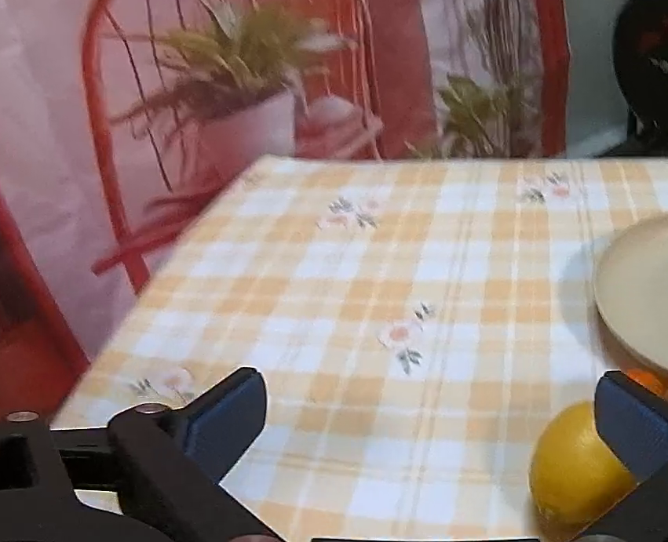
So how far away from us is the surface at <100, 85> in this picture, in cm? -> 59.4 cm.
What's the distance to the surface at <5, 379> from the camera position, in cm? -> The depth is 62.3 cm.
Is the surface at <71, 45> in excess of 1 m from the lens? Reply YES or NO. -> NO
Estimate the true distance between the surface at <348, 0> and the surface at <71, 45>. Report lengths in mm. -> Roughly 384 mm.
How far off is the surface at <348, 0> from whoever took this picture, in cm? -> About 74.8 cm.
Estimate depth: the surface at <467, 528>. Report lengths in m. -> 0.277 m.
